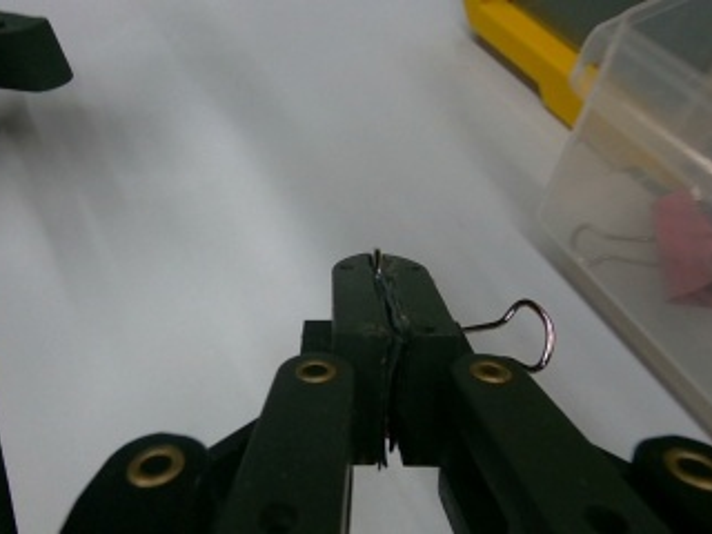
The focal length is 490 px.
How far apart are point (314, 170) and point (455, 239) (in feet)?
0.248

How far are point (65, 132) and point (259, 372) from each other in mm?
179

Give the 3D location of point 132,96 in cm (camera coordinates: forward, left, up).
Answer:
(26.6, 12.6, 9.6)

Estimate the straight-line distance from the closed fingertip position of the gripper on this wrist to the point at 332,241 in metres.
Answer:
0.102

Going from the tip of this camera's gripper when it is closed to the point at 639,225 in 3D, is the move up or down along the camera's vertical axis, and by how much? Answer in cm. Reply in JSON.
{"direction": "up", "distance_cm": 1.8}

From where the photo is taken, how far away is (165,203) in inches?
8.87

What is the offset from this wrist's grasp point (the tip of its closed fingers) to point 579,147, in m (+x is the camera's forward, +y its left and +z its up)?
(0.039, -0.065, 0.043)

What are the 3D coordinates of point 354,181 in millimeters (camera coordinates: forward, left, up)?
(231, 1, 41)

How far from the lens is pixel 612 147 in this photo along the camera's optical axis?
0.457 feet

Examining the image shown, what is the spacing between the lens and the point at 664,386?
178mm

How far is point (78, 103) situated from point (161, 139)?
61 mm

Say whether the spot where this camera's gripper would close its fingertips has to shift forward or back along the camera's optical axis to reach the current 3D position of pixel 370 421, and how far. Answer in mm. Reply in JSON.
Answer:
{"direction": "back", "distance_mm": 33}

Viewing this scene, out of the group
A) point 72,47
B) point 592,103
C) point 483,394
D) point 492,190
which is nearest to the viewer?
point 483,394

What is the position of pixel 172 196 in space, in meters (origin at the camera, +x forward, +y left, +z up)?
(0.227, 0.088, 0.033)

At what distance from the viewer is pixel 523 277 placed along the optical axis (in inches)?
7.96

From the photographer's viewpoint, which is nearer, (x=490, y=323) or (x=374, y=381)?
(x=374, y=381)

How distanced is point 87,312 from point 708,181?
0.213m

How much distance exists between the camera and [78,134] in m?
0.251

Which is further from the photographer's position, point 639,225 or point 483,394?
point 639,225

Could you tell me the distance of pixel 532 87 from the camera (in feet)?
0.867

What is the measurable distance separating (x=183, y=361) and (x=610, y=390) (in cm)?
15.8

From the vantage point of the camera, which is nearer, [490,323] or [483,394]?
[483,394]

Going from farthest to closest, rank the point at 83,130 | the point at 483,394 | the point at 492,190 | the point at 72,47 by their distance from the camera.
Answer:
the point at 72,47 → the point at 83,130 → the point at 492,190 → the point at 483,394

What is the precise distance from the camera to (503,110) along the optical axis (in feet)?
0.839

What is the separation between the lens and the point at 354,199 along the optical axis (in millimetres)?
225

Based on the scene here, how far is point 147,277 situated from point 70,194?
69 mm

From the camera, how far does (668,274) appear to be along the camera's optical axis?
143mm
